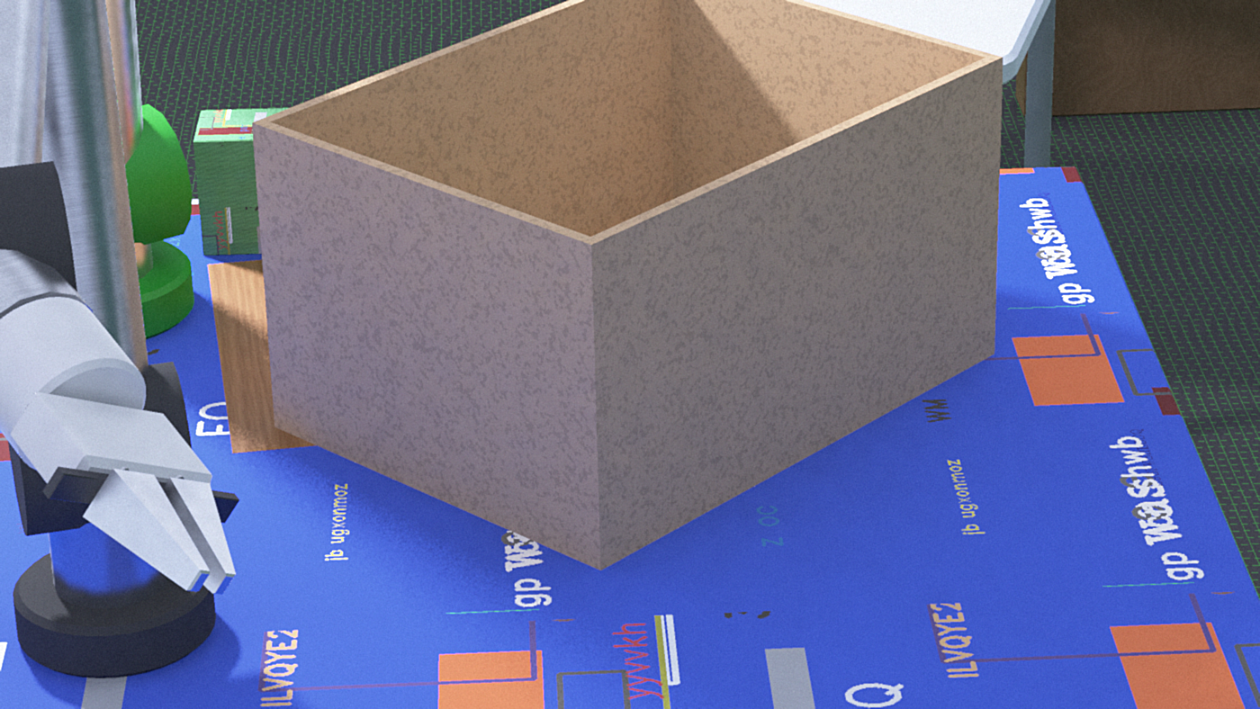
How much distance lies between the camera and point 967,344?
2.319m

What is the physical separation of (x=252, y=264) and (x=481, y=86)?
0.289m

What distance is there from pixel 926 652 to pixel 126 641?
0.468 m

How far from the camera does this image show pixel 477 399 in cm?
211.3

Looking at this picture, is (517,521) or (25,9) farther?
(517,521)

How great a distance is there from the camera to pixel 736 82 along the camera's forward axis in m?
2.420

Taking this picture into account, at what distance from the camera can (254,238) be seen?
252.2 cm

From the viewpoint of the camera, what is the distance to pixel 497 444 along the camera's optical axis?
2114 mm

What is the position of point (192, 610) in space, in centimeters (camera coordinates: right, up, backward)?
(-25.8, -15.1, -199.3)

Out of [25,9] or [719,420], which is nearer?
[25,9]

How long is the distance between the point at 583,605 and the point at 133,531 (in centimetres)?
57.7

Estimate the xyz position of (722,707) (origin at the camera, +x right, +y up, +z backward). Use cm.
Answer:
(5.3, -20.3, -194.1)

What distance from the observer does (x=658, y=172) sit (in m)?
2.484

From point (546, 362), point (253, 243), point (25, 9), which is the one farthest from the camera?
point (253, 243)

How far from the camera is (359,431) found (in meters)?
2.208

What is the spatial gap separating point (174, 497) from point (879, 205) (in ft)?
2.535

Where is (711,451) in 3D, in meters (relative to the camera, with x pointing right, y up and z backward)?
(0.051, -0.061, -2.136)

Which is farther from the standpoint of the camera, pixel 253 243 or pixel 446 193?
pixel 253 243

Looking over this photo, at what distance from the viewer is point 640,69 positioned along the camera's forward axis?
2.435 m

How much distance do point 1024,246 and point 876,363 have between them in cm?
31.0

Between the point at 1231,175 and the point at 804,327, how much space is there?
6.918 feet

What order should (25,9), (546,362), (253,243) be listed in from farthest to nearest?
(253,243), (546,362), (25,9)

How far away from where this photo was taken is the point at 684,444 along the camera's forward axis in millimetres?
2113
